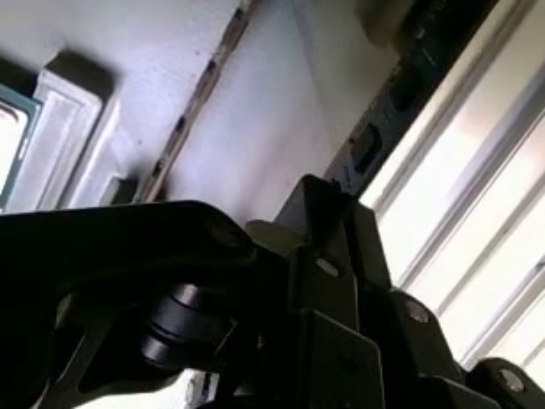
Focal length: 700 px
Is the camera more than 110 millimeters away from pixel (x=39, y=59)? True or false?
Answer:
True.
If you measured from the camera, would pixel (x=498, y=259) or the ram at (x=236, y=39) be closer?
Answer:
ram at (x=236, y=39)
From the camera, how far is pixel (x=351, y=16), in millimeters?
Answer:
185
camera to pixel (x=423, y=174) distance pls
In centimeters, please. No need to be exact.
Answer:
21
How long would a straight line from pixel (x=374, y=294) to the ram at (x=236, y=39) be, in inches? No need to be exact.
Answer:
4
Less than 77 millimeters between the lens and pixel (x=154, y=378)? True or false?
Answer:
False.
